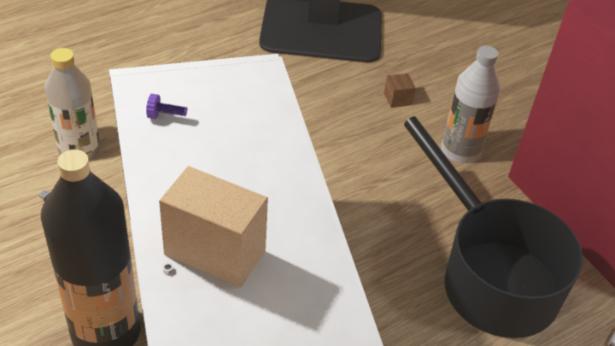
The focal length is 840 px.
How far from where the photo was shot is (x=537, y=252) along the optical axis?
120.9cm

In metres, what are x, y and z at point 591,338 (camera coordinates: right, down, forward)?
(0.385, 0.225, 1.130)

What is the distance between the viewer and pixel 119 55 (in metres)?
1.478

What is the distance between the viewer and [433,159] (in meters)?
1.200

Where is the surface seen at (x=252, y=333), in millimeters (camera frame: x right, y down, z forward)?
(-51, 149, 781)

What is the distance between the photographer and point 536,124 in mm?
1231

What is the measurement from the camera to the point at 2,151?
130.0 centimetres

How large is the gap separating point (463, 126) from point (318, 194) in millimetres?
460

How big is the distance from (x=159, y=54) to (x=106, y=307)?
620 millimetres

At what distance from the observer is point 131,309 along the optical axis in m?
1.030

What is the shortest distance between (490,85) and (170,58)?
56.6 cm

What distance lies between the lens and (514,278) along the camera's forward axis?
1189 mm

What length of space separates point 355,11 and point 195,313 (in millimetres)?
940

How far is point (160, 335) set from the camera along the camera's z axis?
774 mm

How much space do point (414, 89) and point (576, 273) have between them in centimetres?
45.4

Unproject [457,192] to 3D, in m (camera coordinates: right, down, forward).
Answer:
(0.210, 0.027, 1.176)

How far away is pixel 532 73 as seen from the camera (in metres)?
1.524
